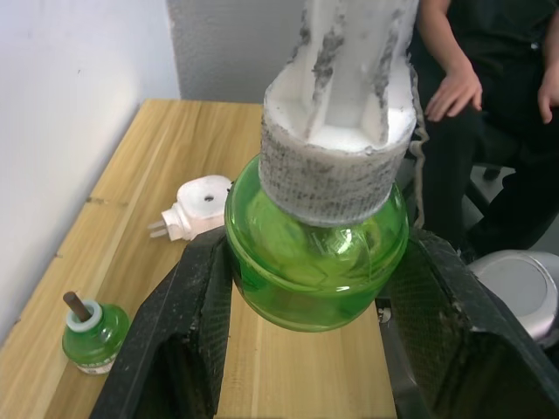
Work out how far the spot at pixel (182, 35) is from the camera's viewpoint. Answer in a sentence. From where the picture was taken, the spot at pixel (182, 35) is about 705 mm away.
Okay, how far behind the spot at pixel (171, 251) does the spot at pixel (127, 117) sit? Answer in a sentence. Behind the spot at pixel (171, 251), at a greater camera distance, sits the spot at pixel (127, 117), by 173 mm.
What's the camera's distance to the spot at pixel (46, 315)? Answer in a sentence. Looking through the camera, the spot at pixel (46, 315) is about 278 mm away.
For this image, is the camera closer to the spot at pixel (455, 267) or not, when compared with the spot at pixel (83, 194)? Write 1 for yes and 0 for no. 1
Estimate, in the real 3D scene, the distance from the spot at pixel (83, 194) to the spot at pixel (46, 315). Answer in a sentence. Measured point to point, the spot at pixel (83, 194) and the spot at pixel (46, 315) are 157 mm apart.
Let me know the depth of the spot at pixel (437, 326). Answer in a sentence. The z-distance from the camera to the spot at pixel (437, 326) is 66 mm.
